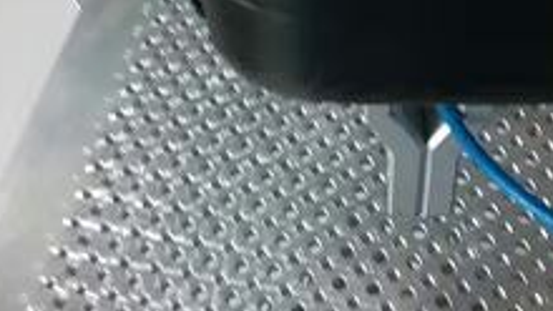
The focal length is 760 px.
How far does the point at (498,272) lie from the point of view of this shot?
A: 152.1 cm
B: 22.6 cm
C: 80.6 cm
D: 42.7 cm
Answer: D
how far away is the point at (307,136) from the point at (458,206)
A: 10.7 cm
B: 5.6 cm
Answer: A
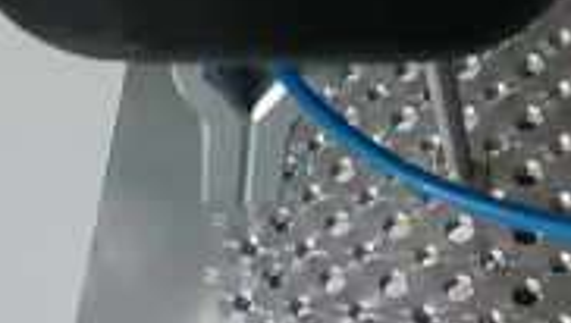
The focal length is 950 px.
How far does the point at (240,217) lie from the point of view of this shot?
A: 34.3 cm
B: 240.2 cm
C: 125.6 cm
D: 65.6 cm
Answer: A
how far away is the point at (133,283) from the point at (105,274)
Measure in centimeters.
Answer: 1.2 cm
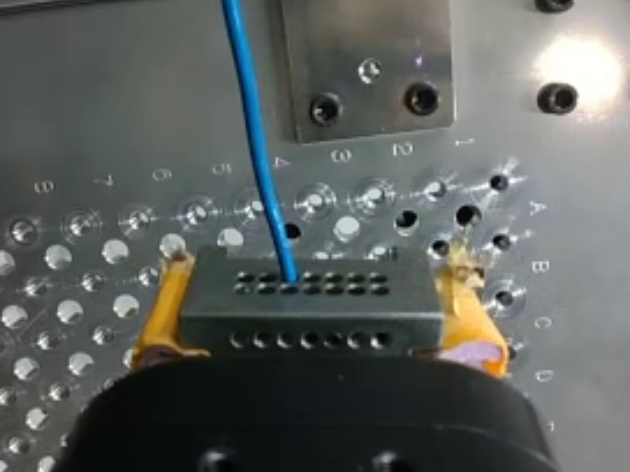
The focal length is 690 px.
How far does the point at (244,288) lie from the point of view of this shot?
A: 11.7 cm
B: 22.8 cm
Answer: A
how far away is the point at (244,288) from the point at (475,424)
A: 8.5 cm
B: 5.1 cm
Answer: B
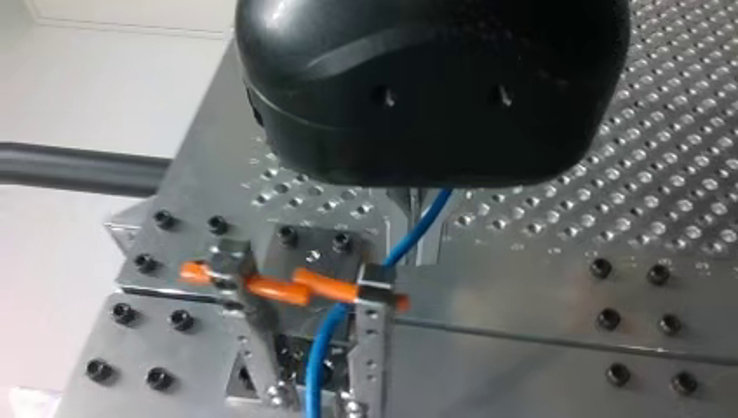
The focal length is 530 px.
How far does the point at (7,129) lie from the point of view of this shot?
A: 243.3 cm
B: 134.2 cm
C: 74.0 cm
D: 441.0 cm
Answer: B
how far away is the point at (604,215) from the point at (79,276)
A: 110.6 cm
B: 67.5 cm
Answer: A
